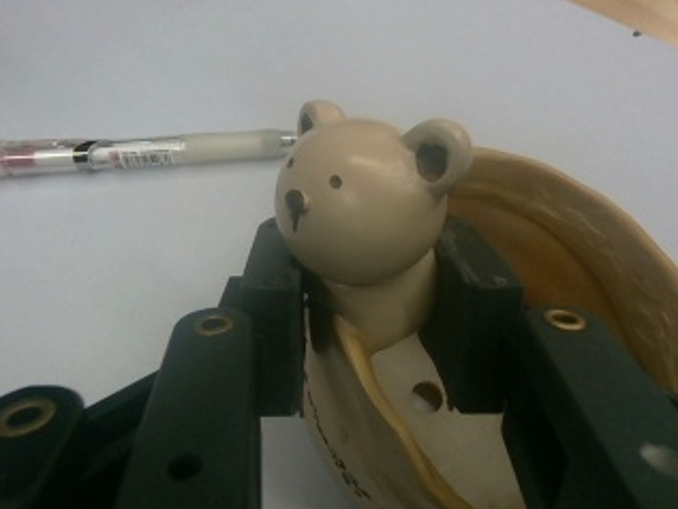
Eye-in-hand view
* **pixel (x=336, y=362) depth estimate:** 7.4 centimeters
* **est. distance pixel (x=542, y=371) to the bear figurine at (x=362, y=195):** 3.5 centimeters
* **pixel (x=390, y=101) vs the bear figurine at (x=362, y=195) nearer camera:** the bear figurine at (x=362, y=195)
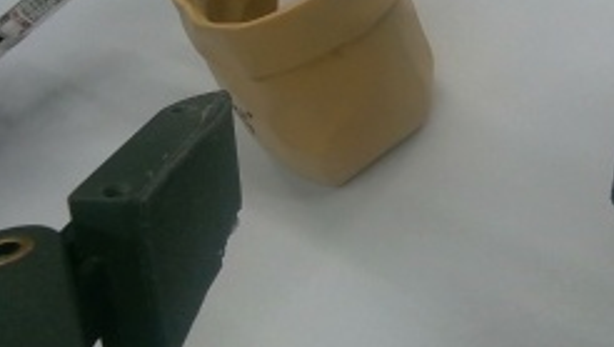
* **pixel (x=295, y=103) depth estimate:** 16.2 centimeters
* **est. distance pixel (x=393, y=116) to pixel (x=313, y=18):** 5.1 centimeters
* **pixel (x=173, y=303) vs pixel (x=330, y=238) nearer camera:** pixel (x=173, y=303)
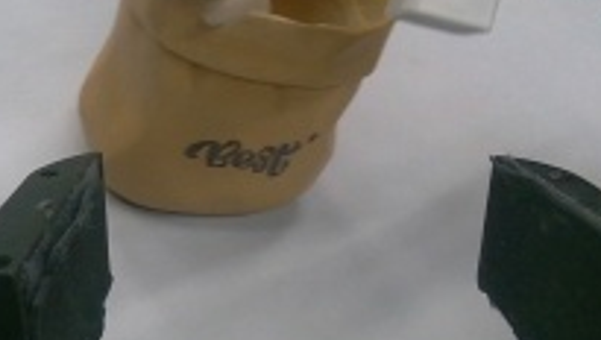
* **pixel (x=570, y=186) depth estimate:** 9.5 centimeters
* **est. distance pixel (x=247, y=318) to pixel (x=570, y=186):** 11.6 centimeters
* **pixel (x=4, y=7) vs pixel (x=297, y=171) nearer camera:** pixel (x=297, y=171)
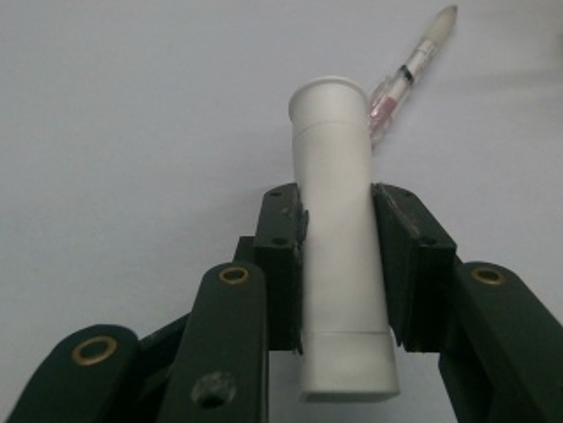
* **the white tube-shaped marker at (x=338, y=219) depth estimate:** 8.9 centimeters
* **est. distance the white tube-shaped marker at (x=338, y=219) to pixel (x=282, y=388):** 5.3 centimeters
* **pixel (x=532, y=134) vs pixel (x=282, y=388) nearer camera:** pixel (x=282, y=388)
